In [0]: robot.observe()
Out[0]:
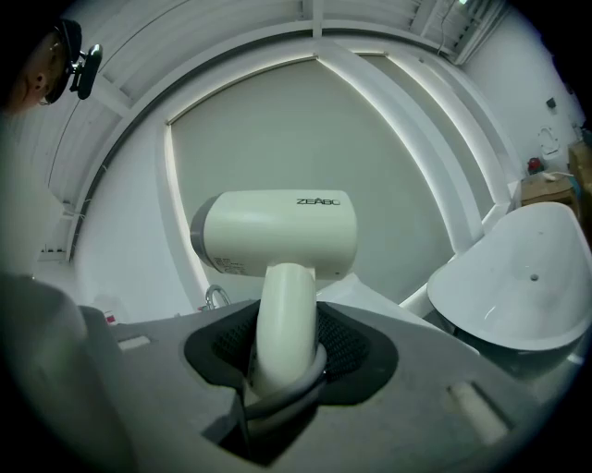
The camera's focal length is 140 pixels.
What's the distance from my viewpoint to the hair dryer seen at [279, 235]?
about 0.093 metres
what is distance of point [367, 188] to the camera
about 0.707 metres
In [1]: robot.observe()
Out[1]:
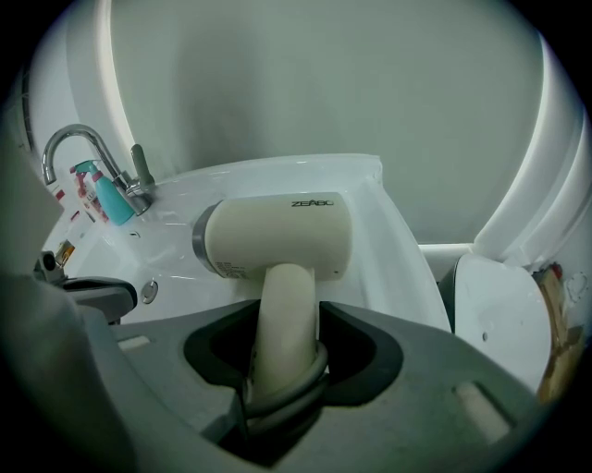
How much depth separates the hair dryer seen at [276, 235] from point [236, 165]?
about 0.123 metres
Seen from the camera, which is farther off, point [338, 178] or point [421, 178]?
point [421, 178]
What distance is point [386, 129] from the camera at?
about 0.243 metres
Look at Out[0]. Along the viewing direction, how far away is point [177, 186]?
about 0.776 metres
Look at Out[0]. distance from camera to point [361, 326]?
about 0.064 metres
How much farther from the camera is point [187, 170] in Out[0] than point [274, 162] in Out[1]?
0.583 metres
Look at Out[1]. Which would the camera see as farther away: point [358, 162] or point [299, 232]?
point [358, 162]
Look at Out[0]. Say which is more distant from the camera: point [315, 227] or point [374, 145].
point [374, 145]
